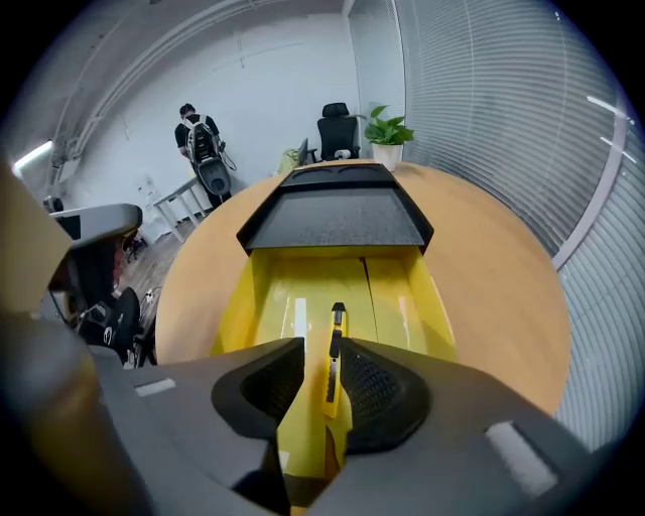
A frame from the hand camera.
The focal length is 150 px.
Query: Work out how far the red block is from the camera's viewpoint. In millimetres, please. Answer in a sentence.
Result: The camera can't see the red block from here.
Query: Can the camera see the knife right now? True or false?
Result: true
